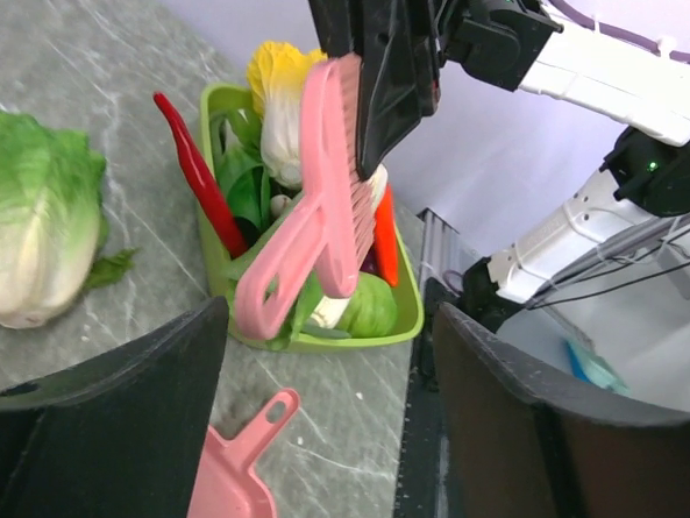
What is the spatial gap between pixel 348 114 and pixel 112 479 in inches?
8.19

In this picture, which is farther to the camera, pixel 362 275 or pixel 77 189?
pixel 362 275

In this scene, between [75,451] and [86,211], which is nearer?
[75,451]

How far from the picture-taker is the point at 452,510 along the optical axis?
1.780 feet

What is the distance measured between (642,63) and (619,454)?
0.431 m

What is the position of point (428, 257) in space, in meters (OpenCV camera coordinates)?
(0.151, -0.002, 0.824)

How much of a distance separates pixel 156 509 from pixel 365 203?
0.213 m

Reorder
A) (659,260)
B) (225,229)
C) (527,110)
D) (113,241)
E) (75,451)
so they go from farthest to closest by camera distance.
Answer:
(659,260), (527,110), (113,241), (225,229), (75,451)

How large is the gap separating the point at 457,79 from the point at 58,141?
1.948 ft

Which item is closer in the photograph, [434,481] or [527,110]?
[434,481]

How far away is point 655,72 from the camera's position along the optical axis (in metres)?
0.375

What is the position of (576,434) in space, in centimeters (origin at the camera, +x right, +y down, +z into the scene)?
(2.7, 2.0, 5.2)

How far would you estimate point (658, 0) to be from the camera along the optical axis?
23.28 inches

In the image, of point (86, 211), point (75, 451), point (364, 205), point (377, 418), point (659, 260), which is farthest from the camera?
point (659, 260)

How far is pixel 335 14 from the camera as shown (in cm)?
26.3

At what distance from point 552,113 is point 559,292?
444 mm

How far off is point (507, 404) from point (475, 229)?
897 millimetres

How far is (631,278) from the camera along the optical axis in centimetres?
95.5

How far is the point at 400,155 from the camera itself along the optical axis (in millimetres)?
852

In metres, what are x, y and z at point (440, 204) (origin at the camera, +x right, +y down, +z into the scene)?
(0.190, -0.109, 0.908)

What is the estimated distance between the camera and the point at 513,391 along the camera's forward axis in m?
0.077

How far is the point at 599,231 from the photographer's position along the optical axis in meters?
0.511

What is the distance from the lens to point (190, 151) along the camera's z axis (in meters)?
0.388
